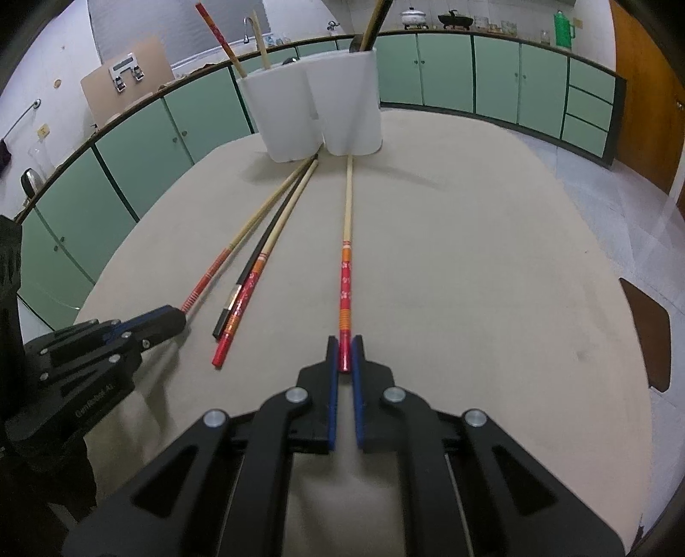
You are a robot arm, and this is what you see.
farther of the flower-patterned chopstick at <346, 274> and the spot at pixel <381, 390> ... flower-patterned chopstick at <346, 274>
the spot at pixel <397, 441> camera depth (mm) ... 63
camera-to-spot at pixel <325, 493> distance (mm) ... 90
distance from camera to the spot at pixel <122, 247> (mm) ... 282
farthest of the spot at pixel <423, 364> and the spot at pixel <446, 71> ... spot at pixel <446, 71>
